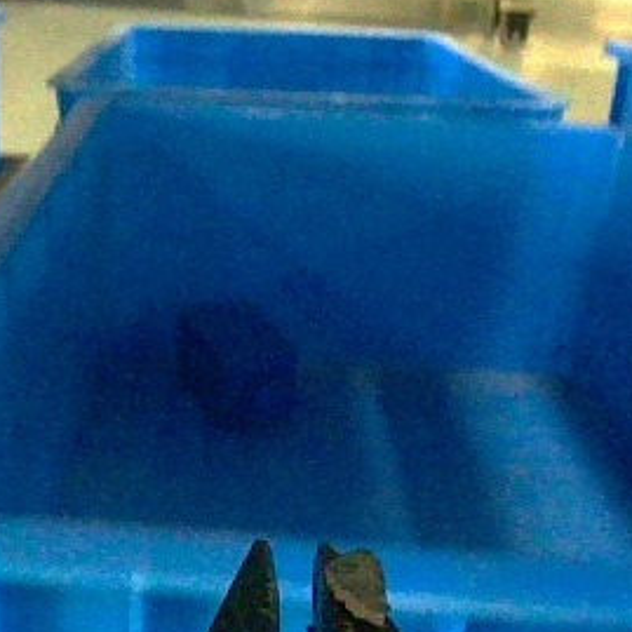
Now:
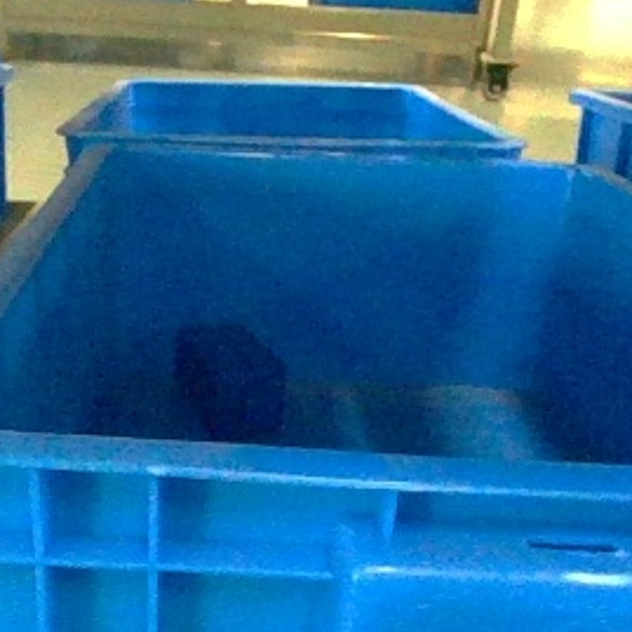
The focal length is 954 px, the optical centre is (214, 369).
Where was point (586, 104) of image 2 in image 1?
[623, 56]
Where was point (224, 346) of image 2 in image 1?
[229, 327]
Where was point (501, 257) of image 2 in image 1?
[538, 230]
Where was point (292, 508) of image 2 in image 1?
hidden
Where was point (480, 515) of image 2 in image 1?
out of view
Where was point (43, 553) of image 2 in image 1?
out of view
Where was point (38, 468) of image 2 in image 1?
out of view
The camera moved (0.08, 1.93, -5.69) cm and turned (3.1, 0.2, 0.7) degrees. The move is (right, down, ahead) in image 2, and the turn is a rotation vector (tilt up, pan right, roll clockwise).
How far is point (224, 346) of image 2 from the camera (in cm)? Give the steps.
Match in image 1: (229, 327)
Lens distortion: small
Without the rotation = (229, 327) rotated by (-3.1, -0.2, -0.7) degrees = (225, 378)
Shift in y = 378 - 346 = 32 px
Pixels from centre = 378 - 369 = 9 px
Depth = (focal length · move down - pixels from centre · move ahead) / shift = (954 · 1.93 - 9 · (-5.69)) / 32 = (1841.22 - (-51.21)) / 32 = 1892.43 / 32 = 59.1 cm
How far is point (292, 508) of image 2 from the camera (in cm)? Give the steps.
Match in image 1: hidden, so can't triangulate
Depth ≈ 21.6 cm
